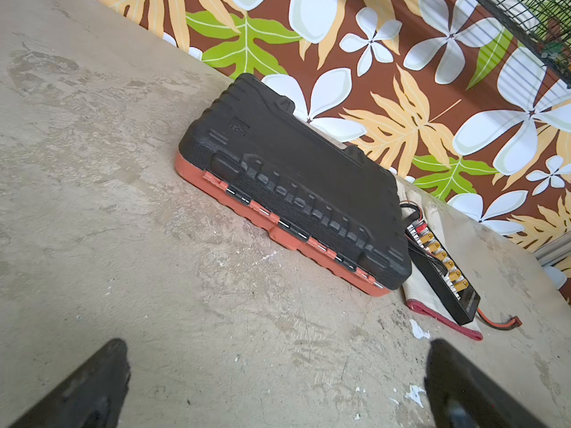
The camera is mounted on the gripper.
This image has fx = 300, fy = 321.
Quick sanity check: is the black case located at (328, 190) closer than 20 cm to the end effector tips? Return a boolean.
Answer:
false
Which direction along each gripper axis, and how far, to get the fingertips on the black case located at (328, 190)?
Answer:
5.9 cm right; 6.2 cm down; 22.6 cm forward
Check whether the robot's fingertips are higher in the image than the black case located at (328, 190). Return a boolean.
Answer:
false
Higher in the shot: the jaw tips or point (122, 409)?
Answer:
the jaw tips
